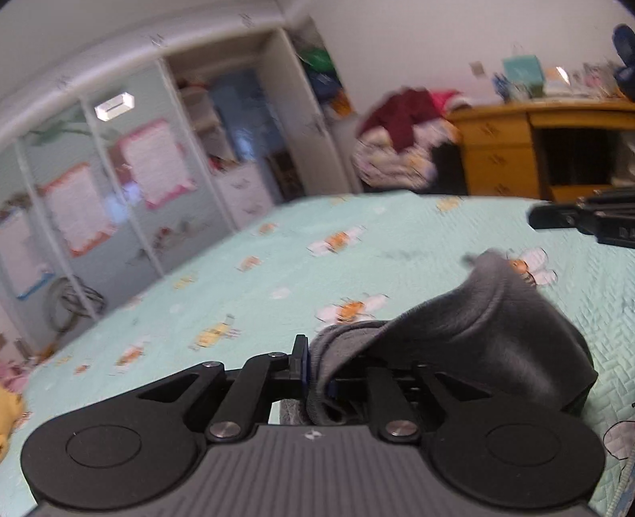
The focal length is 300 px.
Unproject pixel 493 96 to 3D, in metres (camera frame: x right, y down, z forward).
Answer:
(1.077, -0.997, 1.397)

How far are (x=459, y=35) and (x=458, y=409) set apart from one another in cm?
207.9

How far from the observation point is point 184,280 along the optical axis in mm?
1163

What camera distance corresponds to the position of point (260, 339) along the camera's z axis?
0.596m

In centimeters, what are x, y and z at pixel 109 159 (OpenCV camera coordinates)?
(-152.6, -74.4, 172.2)

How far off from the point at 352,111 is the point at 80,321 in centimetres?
285.3

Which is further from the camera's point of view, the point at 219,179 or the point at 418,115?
the point at 219,179

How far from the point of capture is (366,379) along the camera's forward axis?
0.086m

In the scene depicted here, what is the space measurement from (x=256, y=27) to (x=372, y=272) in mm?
2689

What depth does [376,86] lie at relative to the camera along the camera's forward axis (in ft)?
6.767

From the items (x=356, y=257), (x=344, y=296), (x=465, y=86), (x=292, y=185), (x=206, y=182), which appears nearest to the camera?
(x=344, y=296)

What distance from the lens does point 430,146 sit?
1.325 m

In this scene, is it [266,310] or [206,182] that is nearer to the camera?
[266,310]

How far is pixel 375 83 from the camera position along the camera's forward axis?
2046mm

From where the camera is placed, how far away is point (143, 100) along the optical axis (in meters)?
1.773

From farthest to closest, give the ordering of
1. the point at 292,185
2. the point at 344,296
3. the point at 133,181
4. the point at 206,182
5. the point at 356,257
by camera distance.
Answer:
the point at 292,185
the point at 206,182
the point at 133,181
the point at 356,257
the point at 344,296

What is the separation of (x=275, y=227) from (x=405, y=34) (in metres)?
1.650

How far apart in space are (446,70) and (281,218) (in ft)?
4.794

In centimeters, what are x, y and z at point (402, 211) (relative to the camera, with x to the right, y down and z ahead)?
(27.2, -15.2, 92.1)

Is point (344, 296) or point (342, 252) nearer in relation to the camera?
point (344, 296)

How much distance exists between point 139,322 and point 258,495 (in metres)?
1.128

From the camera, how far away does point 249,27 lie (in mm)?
2079

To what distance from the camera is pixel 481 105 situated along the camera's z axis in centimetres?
115.5
